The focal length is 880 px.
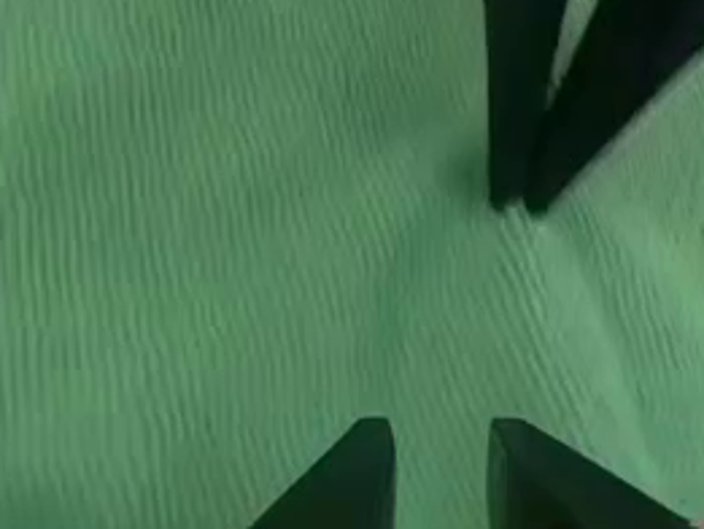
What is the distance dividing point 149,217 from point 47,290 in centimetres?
2.1

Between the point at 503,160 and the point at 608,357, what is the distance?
47 millimetres

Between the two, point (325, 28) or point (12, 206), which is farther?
point (325, 28)

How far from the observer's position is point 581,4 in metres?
0.195

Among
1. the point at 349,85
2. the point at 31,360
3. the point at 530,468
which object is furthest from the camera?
the point at 349,85

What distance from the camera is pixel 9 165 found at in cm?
14.7

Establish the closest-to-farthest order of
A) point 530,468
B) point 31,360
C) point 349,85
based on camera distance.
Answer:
point 530,468, point 31,360, point 349,85

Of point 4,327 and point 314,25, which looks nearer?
point 4,327

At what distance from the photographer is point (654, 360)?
6.92 inches

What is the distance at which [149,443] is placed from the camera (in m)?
0.141

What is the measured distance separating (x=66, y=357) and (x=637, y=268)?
4.46 inches

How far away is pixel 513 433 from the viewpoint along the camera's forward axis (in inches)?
3.88

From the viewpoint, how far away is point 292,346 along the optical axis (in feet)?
0.501

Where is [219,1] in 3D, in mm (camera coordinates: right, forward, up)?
(-25, 169, 50)

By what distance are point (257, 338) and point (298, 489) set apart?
2.82 inches

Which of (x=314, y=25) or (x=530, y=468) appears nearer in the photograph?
(x=530, y=468)

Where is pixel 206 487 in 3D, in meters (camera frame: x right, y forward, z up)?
(-0.024, 0.142, -0.036)

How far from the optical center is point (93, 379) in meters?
0.142

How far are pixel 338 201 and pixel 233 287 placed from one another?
2.6cm

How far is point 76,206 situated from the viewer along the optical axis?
14.9 cm

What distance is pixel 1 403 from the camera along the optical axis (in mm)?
137

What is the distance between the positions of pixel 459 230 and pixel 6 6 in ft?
0.299

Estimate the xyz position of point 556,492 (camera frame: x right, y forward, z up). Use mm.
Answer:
(19, 80, -21)
